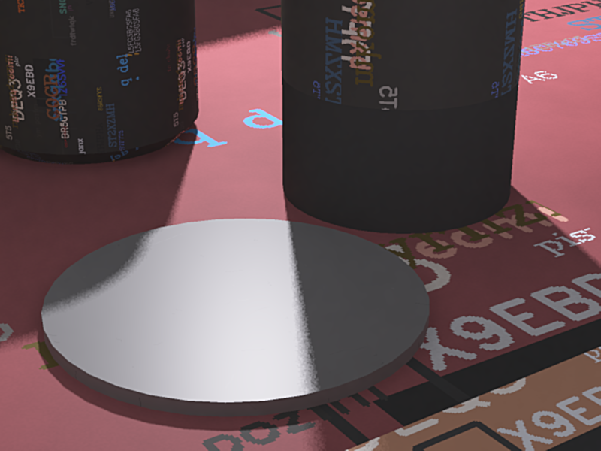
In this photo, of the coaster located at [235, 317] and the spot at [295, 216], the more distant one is the spot at [295, 216].
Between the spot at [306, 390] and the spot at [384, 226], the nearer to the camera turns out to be the spot at [306, 390].
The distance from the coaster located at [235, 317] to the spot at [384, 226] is 0.075 meters.
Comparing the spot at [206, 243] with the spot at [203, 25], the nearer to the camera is the spot at [206, 243].
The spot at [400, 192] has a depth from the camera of 0.371 meters.
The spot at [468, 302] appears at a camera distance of 0.336 meters.
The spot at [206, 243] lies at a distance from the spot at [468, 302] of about 0.080 meters.
